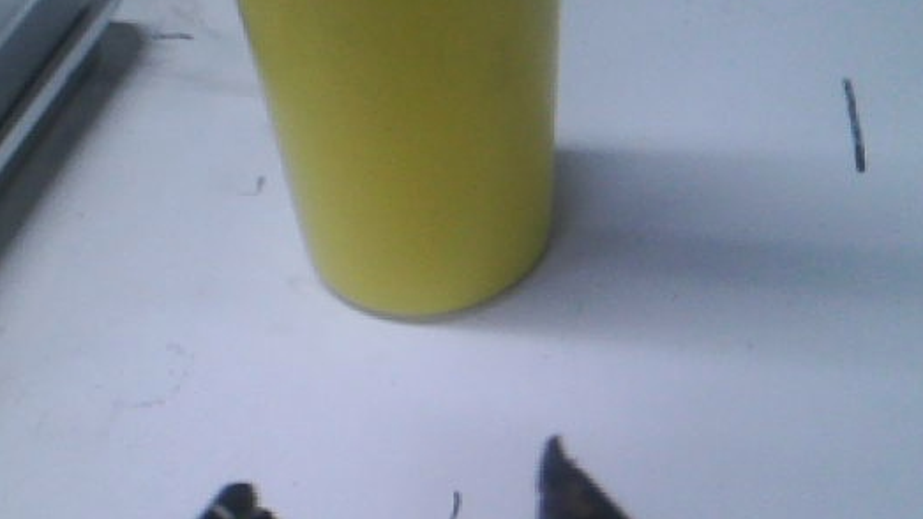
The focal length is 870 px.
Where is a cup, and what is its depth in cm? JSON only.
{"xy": [401, 15], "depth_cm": 14.7}
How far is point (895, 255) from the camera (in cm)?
19.9
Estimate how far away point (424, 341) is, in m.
0.197
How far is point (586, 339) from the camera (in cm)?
19.2
